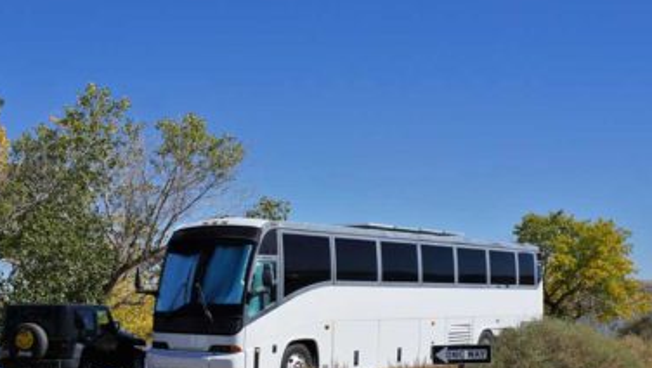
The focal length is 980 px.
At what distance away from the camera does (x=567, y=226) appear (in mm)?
51237

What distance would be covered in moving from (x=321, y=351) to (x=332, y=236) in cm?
248

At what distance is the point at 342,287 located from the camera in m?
21.4

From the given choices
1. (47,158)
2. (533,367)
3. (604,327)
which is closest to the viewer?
(533,367)

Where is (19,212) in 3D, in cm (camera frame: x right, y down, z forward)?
(-1032, 96, 3233)

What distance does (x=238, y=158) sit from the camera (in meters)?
37.4

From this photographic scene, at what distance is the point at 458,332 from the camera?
25.2m

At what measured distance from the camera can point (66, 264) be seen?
105 ft

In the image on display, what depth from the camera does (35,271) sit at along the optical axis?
105 feet

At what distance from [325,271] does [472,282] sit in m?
6.48

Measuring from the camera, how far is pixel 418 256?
945 inches

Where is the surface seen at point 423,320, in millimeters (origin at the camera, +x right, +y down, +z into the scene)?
(2386, 3326, 23934)

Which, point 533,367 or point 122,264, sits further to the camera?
point 122,264

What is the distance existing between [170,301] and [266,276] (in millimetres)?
2074

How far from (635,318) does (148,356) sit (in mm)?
23296

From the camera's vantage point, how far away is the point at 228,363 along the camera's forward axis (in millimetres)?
18474

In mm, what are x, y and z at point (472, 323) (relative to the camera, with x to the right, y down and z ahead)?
(3831, 3663, 25772)

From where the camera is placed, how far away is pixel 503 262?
27.7 meters

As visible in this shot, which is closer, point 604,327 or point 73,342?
point 73,342

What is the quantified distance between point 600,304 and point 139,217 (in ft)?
83.2

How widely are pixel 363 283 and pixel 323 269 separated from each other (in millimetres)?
1520

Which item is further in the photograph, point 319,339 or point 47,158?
point 47,158

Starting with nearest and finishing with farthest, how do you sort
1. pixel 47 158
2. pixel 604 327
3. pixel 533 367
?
pixel 533 367 < pixel 604 327 < pixel 47 158
